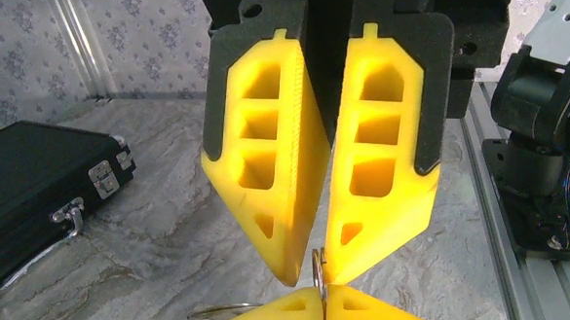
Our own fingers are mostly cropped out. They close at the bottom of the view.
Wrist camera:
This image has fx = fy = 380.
Prompt: left or right to line up w/ the black case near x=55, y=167?
Response: left

Prompt: find the forward offset of the black case from the fingertips along the tool axis
A rough figure will do. Spell it out.
Response: three hundred millimetres

